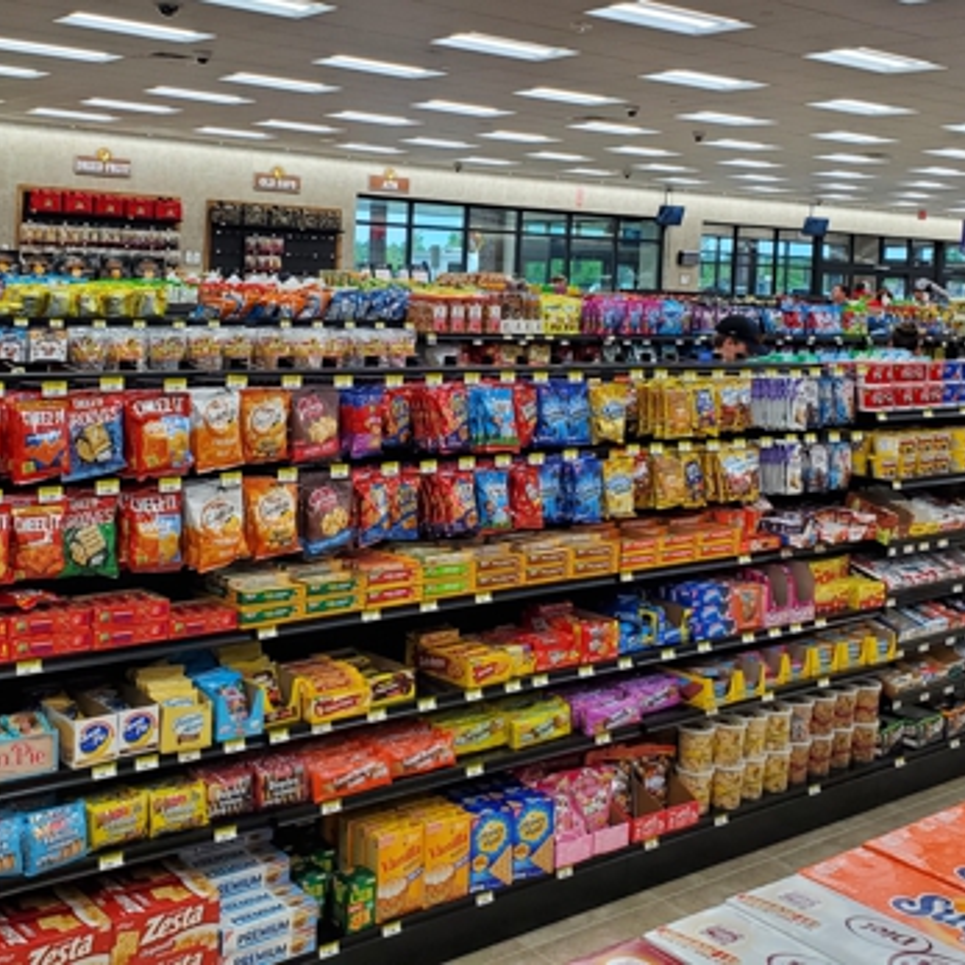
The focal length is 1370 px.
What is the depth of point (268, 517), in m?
4.047
